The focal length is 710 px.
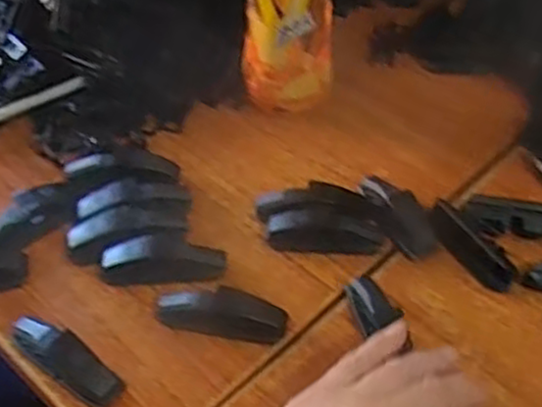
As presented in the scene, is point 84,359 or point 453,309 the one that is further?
point 453,309

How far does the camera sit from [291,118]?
0.54 m

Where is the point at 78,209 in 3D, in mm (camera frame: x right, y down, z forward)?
(-120, 4, 457)

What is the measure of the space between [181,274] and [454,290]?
168mm

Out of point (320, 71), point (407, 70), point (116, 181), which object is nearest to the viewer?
point (116, 181)

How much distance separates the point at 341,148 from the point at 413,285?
134 mm

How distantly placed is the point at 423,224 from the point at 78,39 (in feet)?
0.95

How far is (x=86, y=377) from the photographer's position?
0.37m

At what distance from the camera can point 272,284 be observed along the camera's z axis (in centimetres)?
43.6

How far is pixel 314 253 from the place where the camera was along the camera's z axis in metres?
0.45

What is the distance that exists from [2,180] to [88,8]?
0.14 meters

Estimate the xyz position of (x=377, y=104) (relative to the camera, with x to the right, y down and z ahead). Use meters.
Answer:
(0.084, -0.077, 0.555)

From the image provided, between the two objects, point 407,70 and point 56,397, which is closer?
point 56,397

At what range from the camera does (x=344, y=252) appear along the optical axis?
0.45m

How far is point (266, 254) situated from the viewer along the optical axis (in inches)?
17.79

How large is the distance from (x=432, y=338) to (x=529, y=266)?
8.4 cm

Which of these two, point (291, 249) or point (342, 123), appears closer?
point (291, 249)

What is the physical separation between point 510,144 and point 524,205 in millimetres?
81

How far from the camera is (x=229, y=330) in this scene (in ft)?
1.33

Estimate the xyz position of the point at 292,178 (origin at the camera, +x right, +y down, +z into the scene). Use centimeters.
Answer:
(1.6, -1.7, 50.4)

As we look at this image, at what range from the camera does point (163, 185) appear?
1.560ft

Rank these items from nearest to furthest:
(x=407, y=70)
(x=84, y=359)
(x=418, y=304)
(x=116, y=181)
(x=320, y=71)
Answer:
(x=84, y=359)
(x=418, y=304)
(x=116, y=181)
(x=320, y=71)
(x=407, y=70)

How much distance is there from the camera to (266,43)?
0.50 meters
